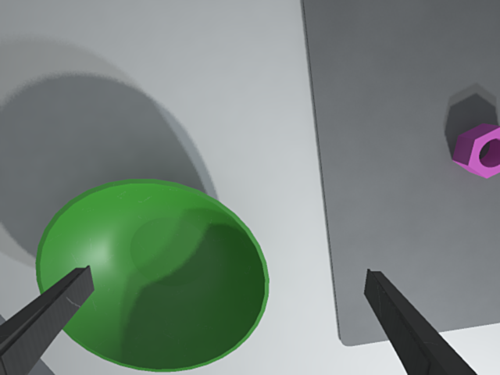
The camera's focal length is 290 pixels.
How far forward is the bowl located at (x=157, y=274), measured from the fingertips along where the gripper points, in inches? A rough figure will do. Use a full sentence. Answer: For the fingertips to be even with the bowl located at (x=157, y=274), the arm must advance 5 inches.
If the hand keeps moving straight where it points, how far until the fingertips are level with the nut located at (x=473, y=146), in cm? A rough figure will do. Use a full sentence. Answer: In the pointing direction, the distance still to close between the jaws and the nut located at (x=473, y=146) is 11 centimeters.
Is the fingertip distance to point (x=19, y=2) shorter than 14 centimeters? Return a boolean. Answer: false
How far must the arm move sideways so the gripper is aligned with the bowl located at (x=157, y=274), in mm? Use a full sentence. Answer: The off-center distance of the bowl located at (x=157, y=274) from the gripper centerline is 73 millimeters left.
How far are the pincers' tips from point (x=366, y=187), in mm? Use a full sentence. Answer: Distance from the claw tips to point (x=366, y=187) is estimated at 157 millimeters.
